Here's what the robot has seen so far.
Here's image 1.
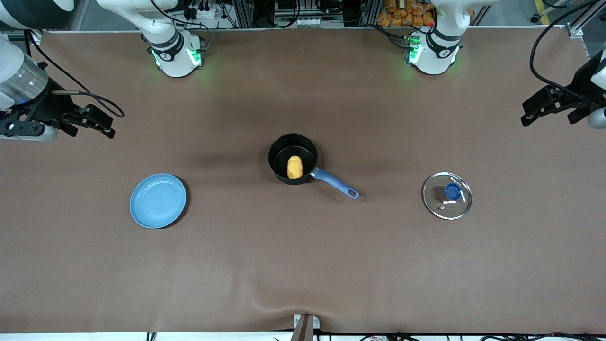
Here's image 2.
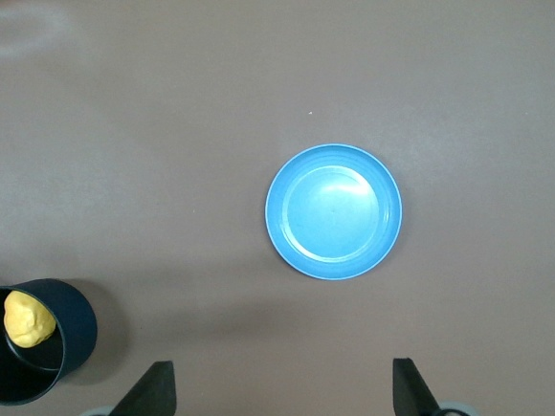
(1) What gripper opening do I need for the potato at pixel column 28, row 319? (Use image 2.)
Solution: 0.080 m
